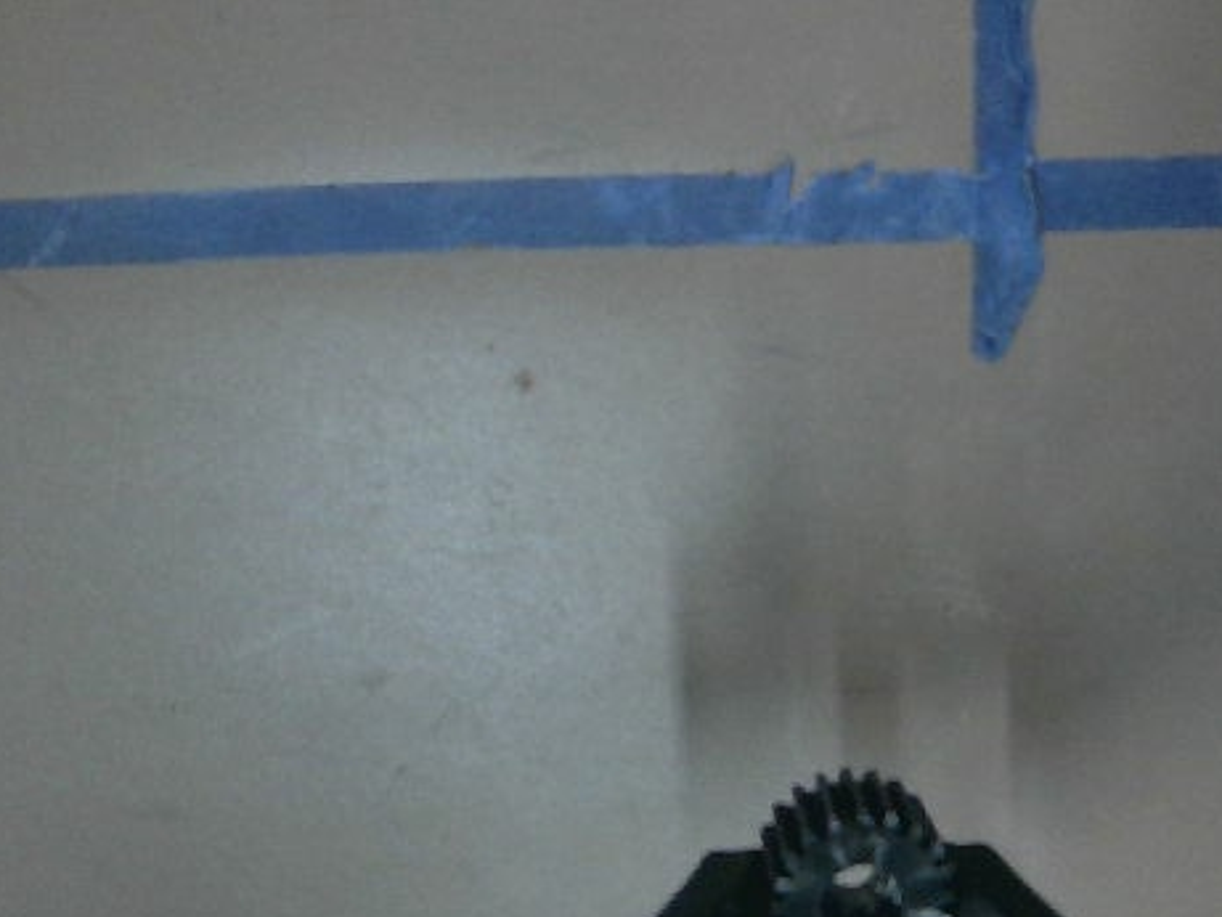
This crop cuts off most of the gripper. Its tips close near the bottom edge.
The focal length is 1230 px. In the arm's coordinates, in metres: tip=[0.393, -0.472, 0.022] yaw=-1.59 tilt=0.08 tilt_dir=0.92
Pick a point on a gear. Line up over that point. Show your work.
Gear: at (857, 860)
Where the gripper would land: (842, 832)
Offset right in the image: about 0.002 m
Offset up in the image: about 0.015 m, after correcting for the viewing angle (in raw pixels, the point is below the landing spot)
Image right, in the arm's axes = (cos(yaw), sin(yaw)) = (cos(-1.59), sin(-1.59)) = (-0.019, -1.000)
Image up, in the arm's axes = (-sin(yaw), cos(yaw)) = (1.000, -0.019)
Move = offset right * image right + offset up * image up = 0.002 * (-0.019, -1.000) + 0.015 * (1.000, -0.019) = (0.015, -0.002) m
Goal = tip + move = (0.393, -0.472) + (0.015, -0.002) = (0.408, -0.474) m
Length of the move = sqrt(0.015^2 + (-0.002)^2) = 0.015 m
Lined up to begin with (within 0.02 m)? 0.015 < 0.02, so yes
